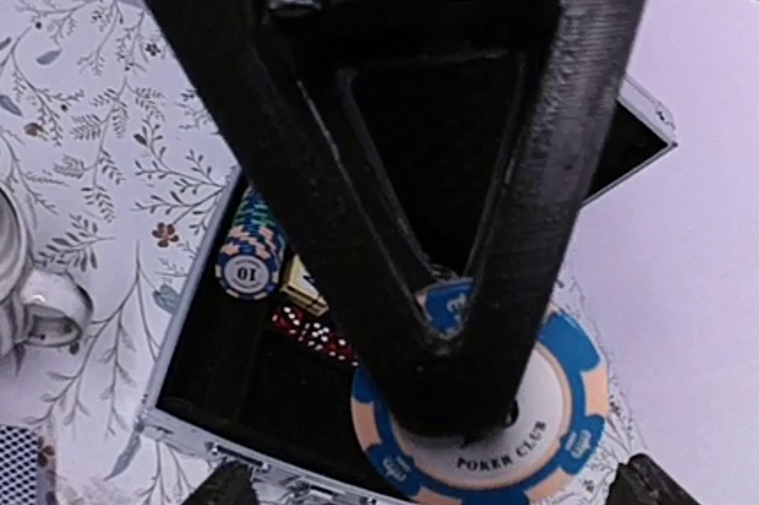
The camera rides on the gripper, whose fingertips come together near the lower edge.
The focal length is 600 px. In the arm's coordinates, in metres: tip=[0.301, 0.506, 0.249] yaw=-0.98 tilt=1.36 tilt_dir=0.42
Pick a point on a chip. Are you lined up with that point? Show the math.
Chip: at (523, 461)
Where the gripper would land if lowered vertically: (434, 490)
Error right in the picture ≈ 0.004 m
Error up in the picture ≈ 0.000 m
Picture right, in the arm's axes = (cos(yaw), sin(yaw)) = (cos(-0.98), sin(-0.98)) = (0.557, -0.830)
Picture up, in the arm's axes = (-sin(yaw), cos(yaw)) = (0.830, 0.557)
Move = error right * picture right + error up * picture up = 0.004 * (0.557, -0.830) + 0.000 * (0.830, 0.557) = (0.002, -0.003) m
New position = tip + move = (0.301, 0.506) + (0.002, -0.003) = (0.303, 0.503) m
Distance to move = sqrt(0.002^2 + (-0.003)^2) = 0.004 m
Lined up (within 0.02 m)? 0.004 < 0.02, so yes
